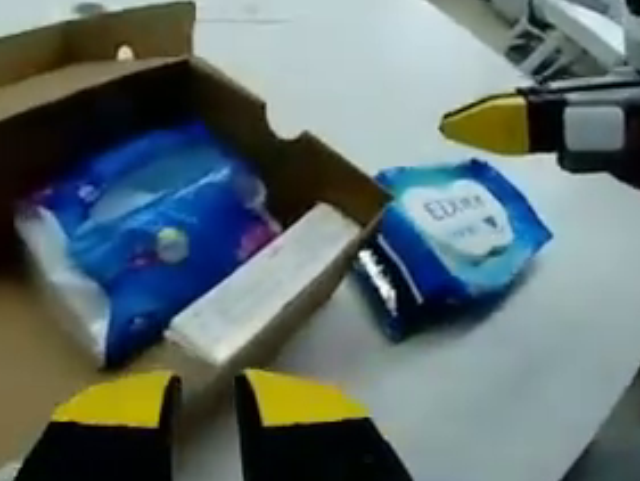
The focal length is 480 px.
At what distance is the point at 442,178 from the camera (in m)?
0.378

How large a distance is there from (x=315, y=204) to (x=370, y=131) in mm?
209

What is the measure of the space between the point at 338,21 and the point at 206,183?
0.487 m

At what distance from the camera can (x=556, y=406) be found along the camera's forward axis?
12.18 inches

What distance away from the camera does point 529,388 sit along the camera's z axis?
1.025ft

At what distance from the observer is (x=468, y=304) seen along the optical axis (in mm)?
344

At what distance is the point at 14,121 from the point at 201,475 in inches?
7.66

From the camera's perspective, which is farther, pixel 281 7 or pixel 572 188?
pixel 281 7

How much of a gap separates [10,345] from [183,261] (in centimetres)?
10.2

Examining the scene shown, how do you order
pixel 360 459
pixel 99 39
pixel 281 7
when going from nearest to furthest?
pixel 360 459, pixel 99 39, pixel 281 7

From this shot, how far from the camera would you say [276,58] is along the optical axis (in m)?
0.495

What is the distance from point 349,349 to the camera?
0.286 metres

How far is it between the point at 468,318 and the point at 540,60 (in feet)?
6.862

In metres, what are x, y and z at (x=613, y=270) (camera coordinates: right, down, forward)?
(0.322, 0.045, 0.453)

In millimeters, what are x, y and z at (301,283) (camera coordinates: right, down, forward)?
(-8, 20, 222)

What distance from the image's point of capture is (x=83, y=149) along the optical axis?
0.787 ft

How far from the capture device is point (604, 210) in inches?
21.02

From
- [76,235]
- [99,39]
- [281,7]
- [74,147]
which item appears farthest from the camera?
[281,7]

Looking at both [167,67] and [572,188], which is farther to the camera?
[572,188]

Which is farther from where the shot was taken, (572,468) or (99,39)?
(99,39)

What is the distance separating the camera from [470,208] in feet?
1.197

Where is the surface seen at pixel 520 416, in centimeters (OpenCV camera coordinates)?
(14.1, 12.2, 29.5)

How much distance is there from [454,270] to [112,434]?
0.256 m
